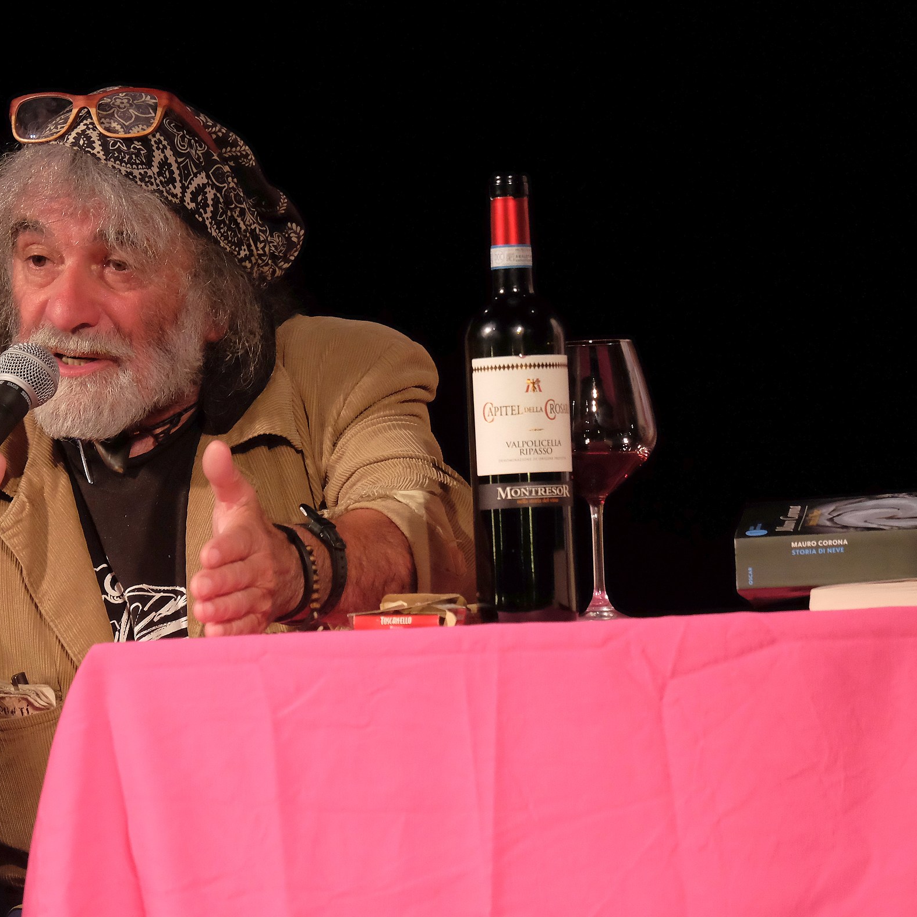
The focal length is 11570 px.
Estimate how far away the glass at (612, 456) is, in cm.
871.0
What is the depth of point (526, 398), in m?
8.58
